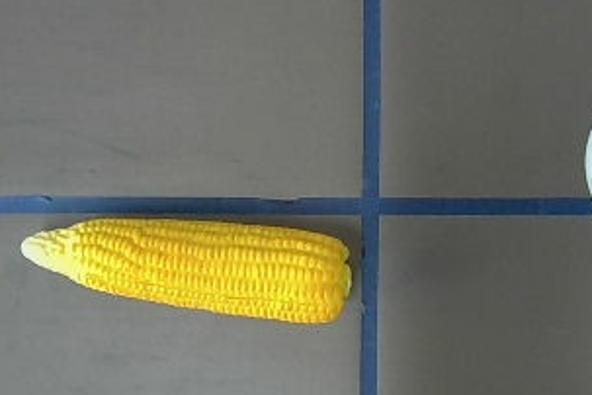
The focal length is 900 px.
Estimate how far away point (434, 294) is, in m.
0.528
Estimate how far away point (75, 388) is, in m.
0.541
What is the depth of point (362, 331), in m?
0.532
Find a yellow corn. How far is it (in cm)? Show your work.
Position in the image: (272, 272)
Edges: (22, 242), (350, 282)
Apparent span = sqrt((350 - 22)^2 + (282 - 242)^2) = 330 px
Physical span ≈ 18.6 cm
Depth = focal length * physical span / apparent span = 900 * 18.6 / 330 = 50.7 cm
